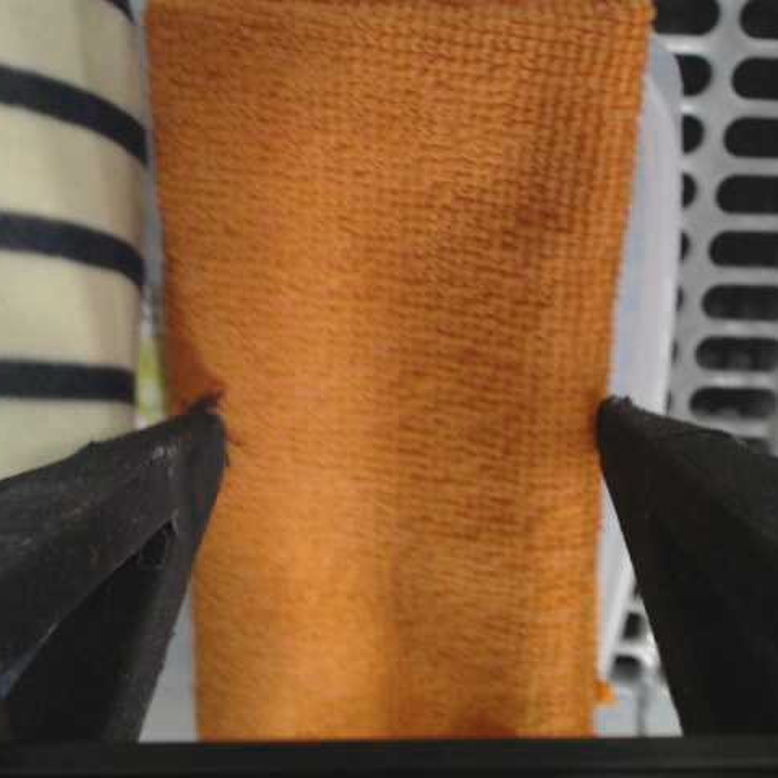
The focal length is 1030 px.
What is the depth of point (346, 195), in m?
0.141
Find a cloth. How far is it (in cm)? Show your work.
Location: (401, 274)
Edges: (169, 370), (608, 370)
Span in the image = 608 - 169 = 439 px
Real span ≈ 6.5 cm
Distance = focal length * real span / span in the image = 1030 * 6.5 / 439 = 15.3 cm
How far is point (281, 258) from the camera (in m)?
0.143
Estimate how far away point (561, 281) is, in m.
0.143
